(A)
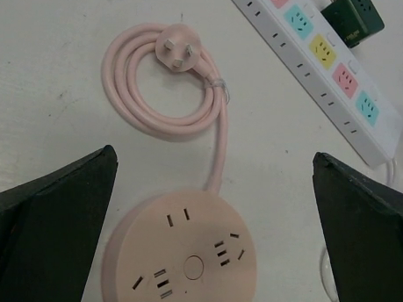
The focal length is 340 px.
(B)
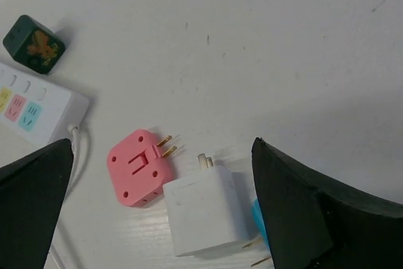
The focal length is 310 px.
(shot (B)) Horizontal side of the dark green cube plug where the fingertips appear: right
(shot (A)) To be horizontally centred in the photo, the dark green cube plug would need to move left.
